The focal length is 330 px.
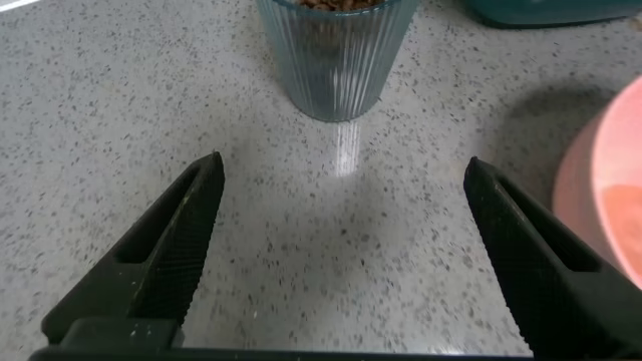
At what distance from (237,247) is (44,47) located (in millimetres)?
233

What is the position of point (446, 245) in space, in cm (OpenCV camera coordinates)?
(8.2, 4.1, 19.9)

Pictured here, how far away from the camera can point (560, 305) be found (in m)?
0.072

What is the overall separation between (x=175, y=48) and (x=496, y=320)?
11.57 inches

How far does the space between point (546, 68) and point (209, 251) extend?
0.267 metres

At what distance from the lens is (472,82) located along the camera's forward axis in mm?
231

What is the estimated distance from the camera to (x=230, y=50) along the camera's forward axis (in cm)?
25.4

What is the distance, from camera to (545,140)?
216 mm

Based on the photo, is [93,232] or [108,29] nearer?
[93,232]

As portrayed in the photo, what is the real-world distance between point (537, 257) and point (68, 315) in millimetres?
105

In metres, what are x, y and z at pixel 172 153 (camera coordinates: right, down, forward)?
(-0.101, -0.018, 0.228)

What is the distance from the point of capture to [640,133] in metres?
0.172

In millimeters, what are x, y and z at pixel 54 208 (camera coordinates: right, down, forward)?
(-178, 20, 219)

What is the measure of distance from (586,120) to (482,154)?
0.077m

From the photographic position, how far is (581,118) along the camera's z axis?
0.219 m

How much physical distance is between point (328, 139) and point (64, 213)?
0.610 ft

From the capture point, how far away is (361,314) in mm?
190

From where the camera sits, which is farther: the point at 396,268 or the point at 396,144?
the point at 396,144

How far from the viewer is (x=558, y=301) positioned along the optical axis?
7.2cm

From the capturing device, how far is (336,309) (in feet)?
0.629

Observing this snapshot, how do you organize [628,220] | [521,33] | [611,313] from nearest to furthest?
[611,313]
[628,220]
[521,33]

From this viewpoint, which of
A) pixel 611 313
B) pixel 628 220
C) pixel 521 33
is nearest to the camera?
pixel 611 313

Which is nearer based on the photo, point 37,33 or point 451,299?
point 451,299
